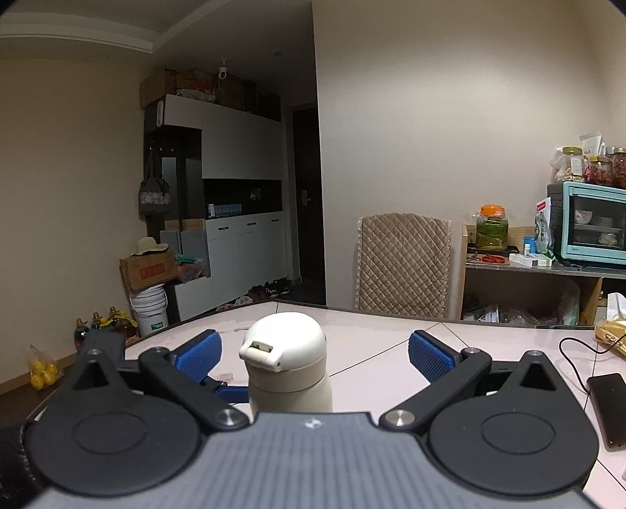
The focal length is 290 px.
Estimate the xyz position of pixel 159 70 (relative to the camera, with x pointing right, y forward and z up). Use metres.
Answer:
(-1.276, 1.730, 1.578)

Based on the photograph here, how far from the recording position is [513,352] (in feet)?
1.443

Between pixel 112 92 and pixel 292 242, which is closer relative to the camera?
pixel 112 92

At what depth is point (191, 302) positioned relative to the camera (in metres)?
2.232

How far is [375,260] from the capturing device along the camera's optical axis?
1.300 m

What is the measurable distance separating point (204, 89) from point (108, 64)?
3.121 feet

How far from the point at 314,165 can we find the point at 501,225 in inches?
96.81

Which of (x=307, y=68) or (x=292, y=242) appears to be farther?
(x=292, y=242)

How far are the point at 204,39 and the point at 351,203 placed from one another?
176.4cm

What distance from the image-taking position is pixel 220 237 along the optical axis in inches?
97.69

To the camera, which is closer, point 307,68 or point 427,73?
point 427,73

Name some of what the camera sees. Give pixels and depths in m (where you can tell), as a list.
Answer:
- quilted beige cover (403, 264): 1.250 m
- turquoise toaster oven (592, 226)
- cap (285, 354): 0.182 m

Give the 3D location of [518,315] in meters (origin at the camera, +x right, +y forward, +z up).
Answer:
(0.804, 0.939, -0.203)

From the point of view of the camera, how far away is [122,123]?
5.947 ft

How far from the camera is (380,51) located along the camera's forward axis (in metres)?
1.210

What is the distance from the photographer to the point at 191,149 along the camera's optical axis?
2.274m

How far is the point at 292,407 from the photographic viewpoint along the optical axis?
189 mm

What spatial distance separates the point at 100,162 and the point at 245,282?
176.0 centimetres
